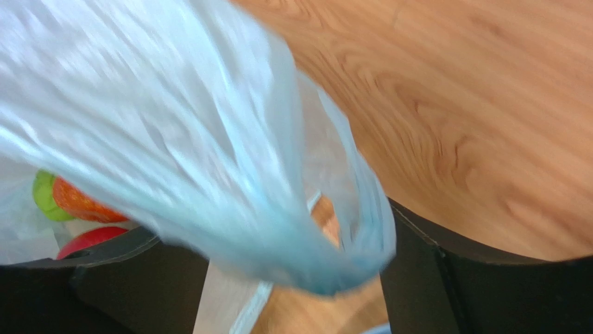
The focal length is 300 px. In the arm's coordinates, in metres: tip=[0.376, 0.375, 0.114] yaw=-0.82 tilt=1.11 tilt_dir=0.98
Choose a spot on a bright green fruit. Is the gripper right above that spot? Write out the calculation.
Bright green fruit: at (42, 195)
Going straight down, the gripper lands at: (343, 206)
Offset right in the picture: about -0.311 m
Offset up in the picture: about 0.017 m
Picture right, in the arm's axes = (cos(yaw), sin(yaw)) = (cos(-0.82), sin(-0.82)) = (0.682, -0.731)
Picture up, in the arm's axes = (-sin(yaw), cos(yaw)) = (0.731, 0.682)
Move = offset right * picture right + offset up * picture up = -0.311 * (0.682, -0.731) + 0.017 * (0.731, 0.682) = (-0.200, 0.239) m
Target = tip + move = (0.376, 0.375) + (-0.200, 0.239) = (0.176, 0.614) m
Distance to move = sqrt((-0.200)^2 + 0.239^2) = 0.312 m
Lined up (within 0.02 m)? 0.312 >= 0.02, so no
